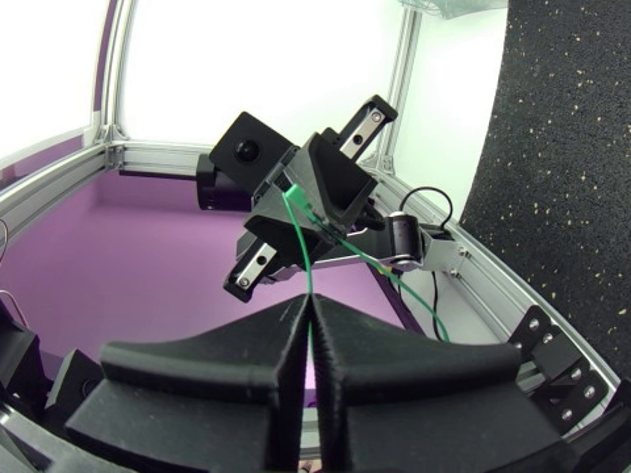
pixel column 568, row 202 camera range:
266mm.
camera range to pixel column 237, row 112:
686mm.
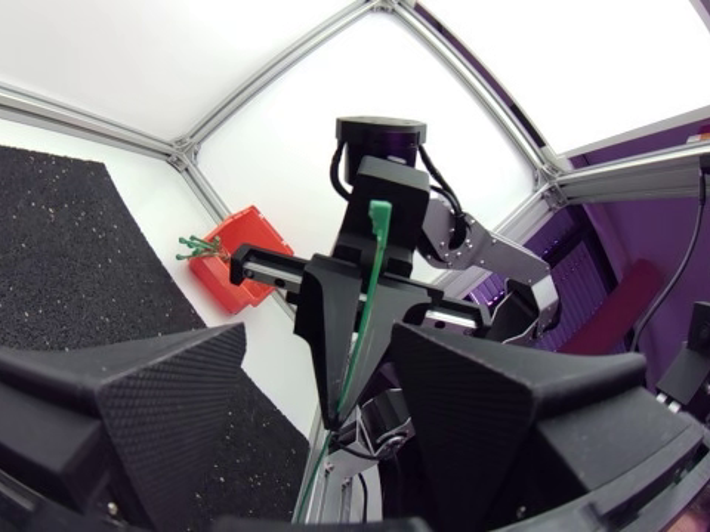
pixel column 55, row 166 camera range:
314mm.
camera range to pixel column 447, row 438:
71mm.
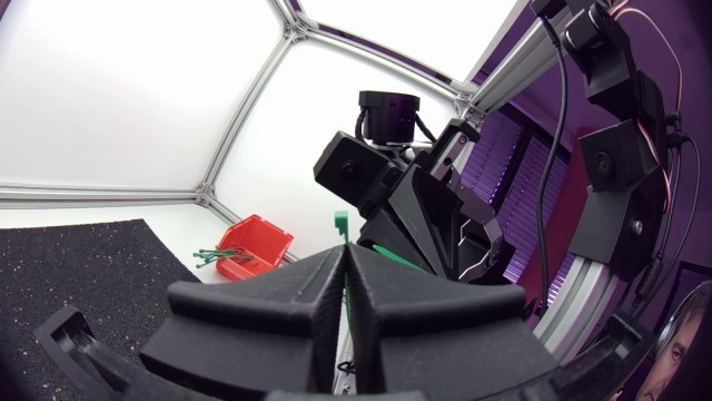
pixel column 520, row 194 camera range:
2256mm.
camera range to pixel column 483, row 87:
578mm.
